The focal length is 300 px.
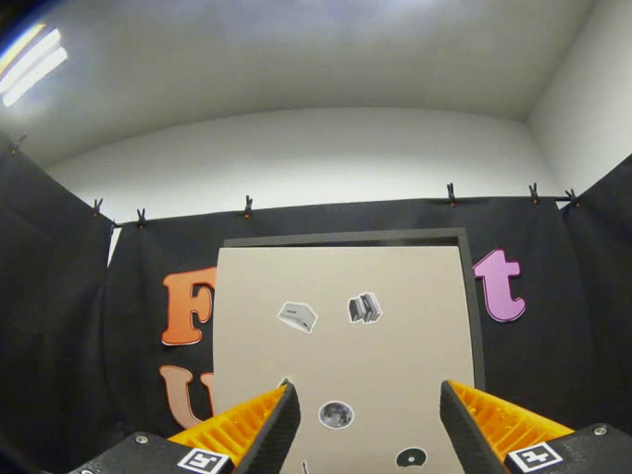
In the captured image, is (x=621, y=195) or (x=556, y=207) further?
(x=556, y=207)

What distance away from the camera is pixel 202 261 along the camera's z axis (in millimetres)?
1016

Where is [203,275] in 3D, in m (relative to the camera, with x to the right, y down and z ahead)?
(-0.391, 0.141, 0.984)

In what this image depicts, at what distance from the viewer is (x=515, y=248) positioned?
0.915 metres

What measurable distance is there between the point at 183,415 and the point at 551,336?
128.6 cm

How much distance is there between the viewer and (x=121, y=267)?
104.1cm

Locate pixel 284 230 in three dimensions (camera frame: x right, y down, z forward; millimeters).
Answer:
(-109, -28, 1038)

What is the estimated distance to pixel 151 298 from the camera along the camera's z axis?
97.1cm

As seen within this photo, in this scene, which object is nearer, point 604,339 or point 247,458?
point 247,458

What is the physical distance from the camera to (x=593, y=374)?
627 millimetres

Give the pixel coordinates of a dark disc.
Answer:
(411, 457)

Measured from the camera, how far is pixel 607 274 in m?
0.684

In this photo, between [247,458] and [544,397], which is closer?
[247,458]

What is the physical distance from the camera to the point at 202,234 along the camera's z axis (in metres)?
1.074

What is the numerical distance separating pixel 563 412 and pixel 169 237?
165.0cm

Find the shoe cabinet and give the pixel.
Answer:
[345, 396]

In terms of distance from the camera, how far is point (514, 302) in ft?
2.741

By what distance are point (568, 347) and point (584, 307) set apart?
0.615ft

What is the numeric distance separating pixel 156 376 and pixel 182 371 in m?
0.120
